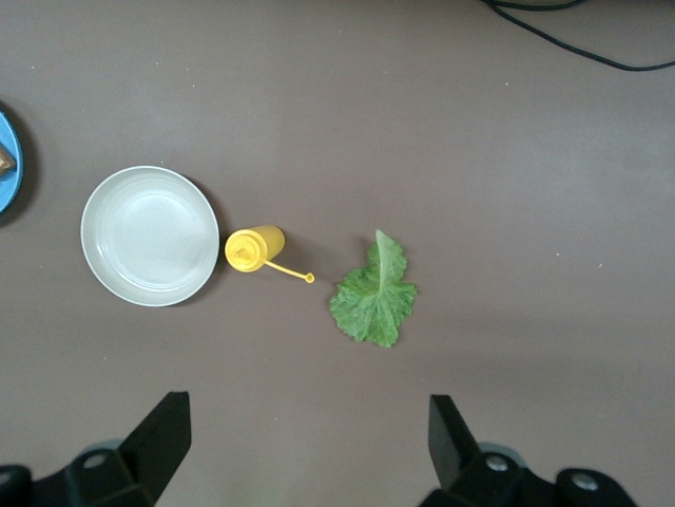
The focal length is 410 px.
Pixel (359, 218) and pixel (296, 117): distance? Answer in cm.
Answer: Around 16.4 centimetres.
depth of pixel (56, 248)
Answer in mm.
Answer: It's 602 millimetres away.
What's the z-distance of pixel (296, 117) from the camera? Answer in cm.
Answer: 56.7 centimetres from the camera.
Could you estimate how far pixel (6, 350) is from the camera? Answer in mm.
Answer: I'd say 625 millimetres.
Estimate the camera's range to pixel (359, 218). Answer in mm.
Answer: 585 millimetres, roughly.
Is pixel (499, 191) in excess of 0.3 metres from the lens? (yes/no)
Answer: yes
